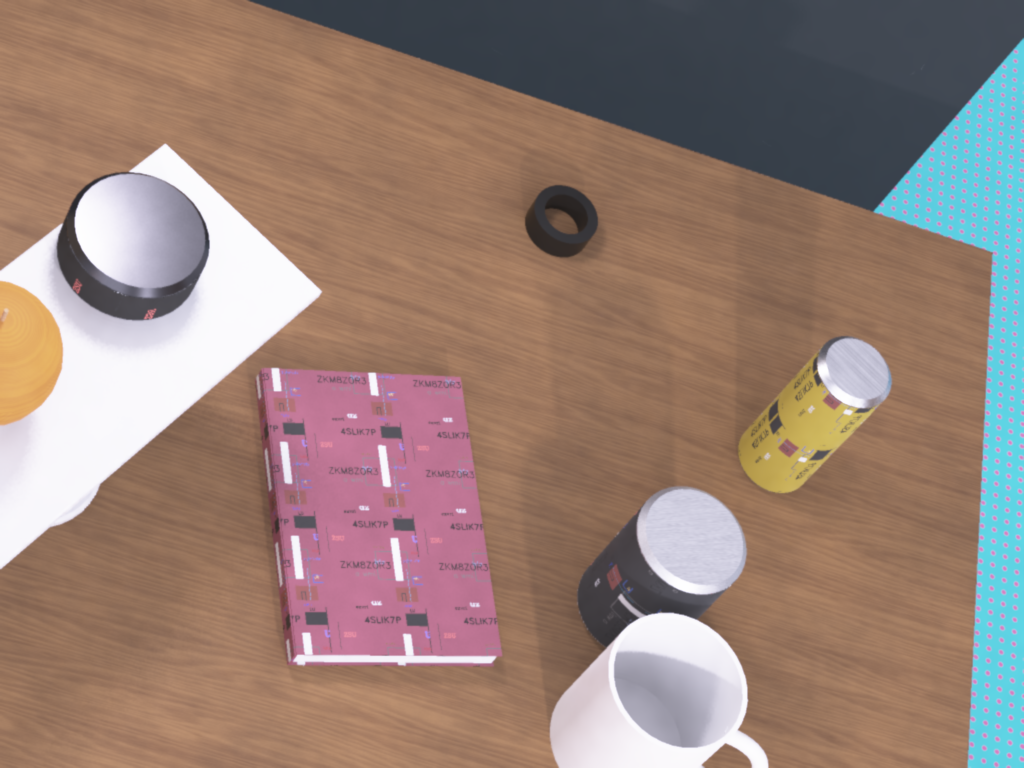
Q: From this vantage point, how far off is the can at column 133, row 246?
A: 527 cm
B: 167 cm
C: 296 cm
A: B
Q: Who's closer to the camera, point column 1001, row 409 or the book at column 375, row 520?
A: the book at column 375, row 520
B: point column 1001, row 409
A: A
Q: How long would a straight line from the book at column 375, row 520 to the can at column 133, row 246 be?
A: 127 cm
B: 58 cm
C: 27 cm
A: C
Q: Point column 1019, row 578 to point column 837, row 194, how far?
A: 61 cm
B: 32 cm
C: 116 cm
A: A
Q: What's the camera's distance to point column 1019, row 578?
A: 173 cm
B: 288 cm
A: B
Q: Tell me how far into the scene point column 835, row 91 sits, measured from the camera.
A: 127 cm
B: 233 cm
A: B
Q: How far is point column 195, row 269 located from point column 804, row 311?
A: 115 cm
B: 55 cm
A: B
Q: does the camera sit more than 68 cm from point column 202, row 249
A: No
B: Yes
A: B
